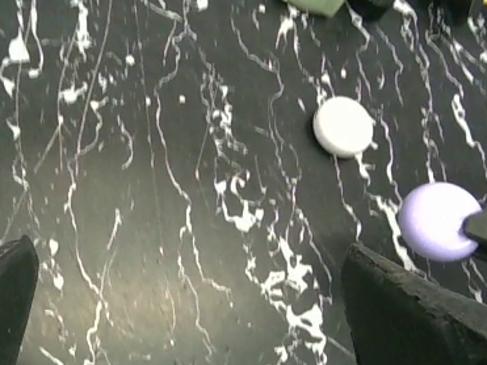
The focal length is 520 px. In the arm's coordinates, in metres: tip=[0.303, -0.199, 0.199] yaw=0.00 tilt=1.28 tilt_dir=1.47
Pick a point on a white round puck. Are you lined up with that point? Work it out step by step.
White round puck: pixel (343, 125)
Where the gripper would land, going straight down: (93, 329)
Offset right in the image ~ 0.179 m
Offset up in the image ~ 0.161 m
Image right, in the arm's axes = (cos(yaw), sin(yaw)) = (cos(0.00), sin(0.00)) = (1.000, 0.000)
Image up, in the arm's axes = (-sin(yaw), cos(yaw)) = (0.000, 1.000)
Move = offset right * image right + offset up * image up = 0.179 * (1.000, 0.000) + 0.161 * (0.000, 1.000) = (0.179, 0.161) m
New position = tip + move = (0.303, -0.199) + (0.179, 0.161) = (0.482, -0.038) m
Distance to move = sqrt(0.179**2 + 0.161**2) = 0.241 m
Lined up (within 0.02 m)? 0.241 >= 0.02, so no
